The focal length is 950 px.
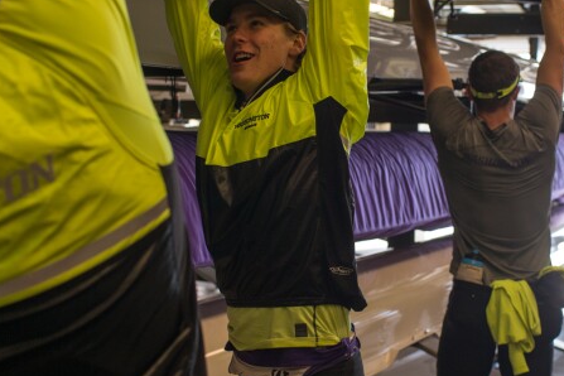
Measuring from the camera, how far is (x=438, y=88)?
9.47ft

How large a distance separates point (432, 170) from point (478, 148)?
0.85 m

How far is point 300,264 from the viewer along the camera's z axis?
71.1 inches

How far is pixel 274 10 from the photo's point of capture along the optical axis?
1.88 m

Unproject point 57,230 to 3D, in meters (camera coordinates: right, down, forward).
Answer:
(-0.22, 0.04, 0.95)

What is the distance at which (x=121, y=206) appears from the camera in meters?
0.97

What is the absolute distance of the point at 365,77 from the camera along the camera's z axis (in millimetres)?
1768

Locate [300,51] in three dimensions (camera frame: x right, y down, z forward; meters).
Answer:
(0.04, -0.28, 1.96)

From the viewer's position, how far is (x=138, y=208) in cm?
99

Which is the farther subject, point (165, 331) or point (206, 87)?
point (206, 87)

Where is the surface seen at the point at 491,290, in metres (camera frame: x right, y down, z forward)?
(0.63, 0.31, 2.84)

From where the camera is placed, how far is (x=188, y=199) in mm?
2385

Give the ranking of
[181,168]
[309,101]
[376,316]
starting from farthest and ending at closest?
1. [376,316]
2. [181,168]
3. [309,101]

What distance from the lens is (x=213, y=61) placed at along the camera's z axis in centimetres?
201

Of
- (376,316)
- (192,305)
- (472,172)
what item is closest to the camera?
(192,305)

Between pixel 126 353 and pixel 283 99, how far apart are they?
2.85 feet

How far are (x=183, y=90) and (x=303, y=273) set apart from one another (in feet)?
7.54

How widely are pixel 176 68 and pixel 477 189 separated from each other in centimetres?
97

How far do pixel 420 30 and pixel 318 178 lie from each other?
4.06ft

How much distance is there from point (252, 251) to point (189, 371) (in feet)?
2.56

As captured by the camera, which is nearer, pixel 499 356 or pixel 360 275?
pixel 499 356

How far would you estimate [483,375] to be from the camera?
2.88 m
